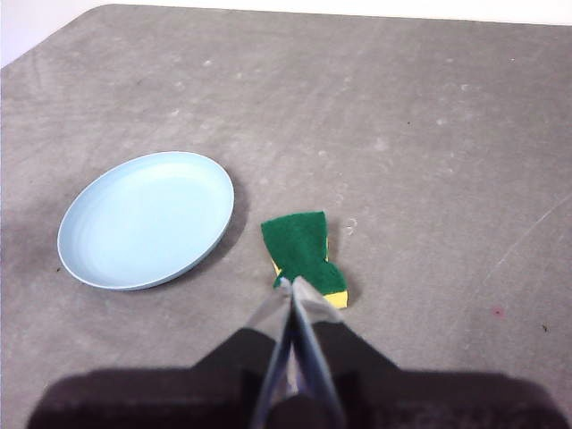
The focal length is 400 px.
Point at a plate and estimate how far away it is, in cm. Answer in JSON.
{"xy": [146, 222], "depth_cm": 47.4}
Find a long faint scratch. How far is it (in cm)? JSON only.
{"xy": [507, 254], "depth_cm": 39.0}
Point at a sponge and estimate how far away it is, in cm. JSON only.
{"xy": [295, 237], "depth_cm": 39.4}
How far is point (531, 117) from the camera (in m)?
0.508
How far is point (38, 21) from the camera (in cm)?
89.0
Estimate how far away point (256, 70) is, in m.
0.671
